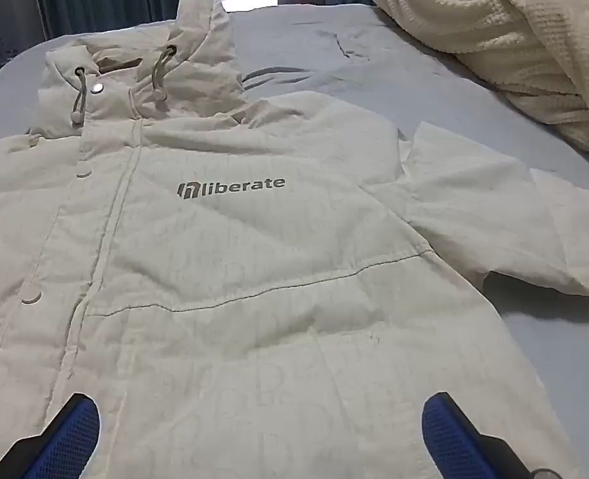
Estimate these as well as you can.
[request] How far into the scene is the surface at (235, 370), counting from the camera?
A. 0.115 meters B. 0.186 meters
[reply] B. 0.186 meters
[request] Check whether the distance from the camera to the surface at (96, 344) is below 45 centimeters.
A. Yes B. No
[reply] A. Yes
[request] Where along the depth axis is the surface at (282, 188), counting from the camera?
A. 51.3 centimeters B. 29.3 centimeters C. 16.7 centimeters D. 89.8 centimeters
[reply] B. 29.3 centimeters
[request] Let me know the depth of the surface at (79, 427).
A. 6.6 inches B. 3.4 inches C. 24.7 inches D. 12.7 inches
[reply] B. 3.4 inches
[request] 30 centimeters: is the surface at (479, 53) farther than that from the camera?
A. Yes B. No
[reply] A. Yes
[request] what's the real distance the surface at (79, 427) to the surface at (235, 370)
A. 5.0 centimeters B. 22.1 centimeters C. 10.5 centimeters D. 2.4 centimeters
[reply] C. 10.5 centimeters
